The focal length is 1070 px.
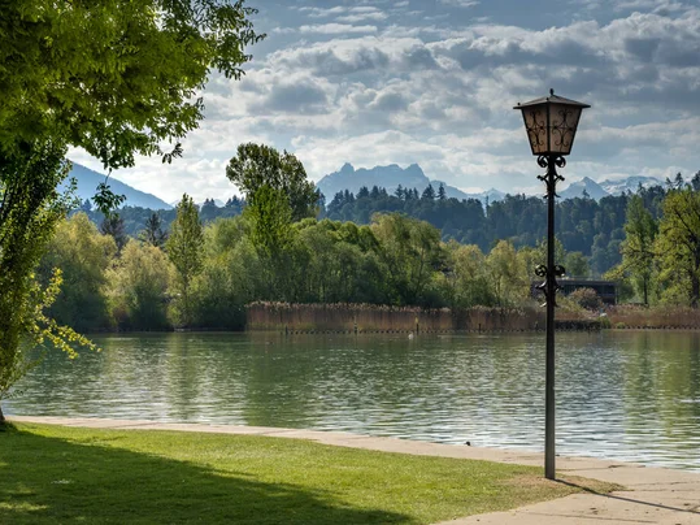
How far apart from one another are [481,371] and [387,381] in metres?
6.64

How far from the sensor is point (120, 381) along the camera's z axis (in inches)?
1545

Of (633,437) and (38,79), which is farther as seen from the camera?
(633,437)

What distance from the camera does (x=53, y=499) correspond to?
11.5 metres

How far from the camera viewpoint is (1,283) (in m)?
18.3

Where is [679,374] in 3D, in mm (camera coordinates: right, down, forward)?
(12917, 4399, 41867)

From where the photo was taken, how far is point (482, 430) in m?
24.0

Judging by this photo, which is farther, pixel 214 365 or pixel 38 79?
pixel 214 365

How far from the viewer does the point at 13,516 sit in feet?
34.6

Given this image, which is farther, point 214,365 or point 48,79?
point 214,365

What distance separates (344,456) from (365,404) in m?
15.1

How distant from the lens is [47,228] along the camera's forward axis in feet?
61.2

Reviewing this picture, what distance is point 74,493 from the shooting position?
11908 millimetres

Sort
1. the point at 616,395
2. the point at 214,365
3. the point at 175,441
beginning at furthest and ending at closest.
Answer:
the point at 214,365 → the point at 616,395 → the point at 175,441

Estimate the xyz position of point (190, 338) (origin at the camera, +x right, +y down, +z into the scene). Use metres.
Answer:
(-11.53, 5.48, 77.29)

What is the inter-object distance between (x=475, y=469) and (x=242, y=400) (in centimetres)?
1824

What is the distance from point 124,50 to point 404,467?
6678mm

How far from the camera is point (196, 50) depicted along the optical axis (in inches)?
667

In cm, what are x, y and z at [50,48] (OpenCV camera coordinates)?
(-369, -263, 1318)

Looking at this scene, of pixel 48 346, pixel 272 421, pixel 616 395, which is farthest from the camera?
pixel 48 346

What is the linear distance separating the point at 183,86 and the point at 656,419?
15.6m

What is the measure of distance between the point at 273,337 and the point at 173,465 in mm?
63064

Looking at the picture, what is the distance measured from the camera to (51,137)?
54.8ft
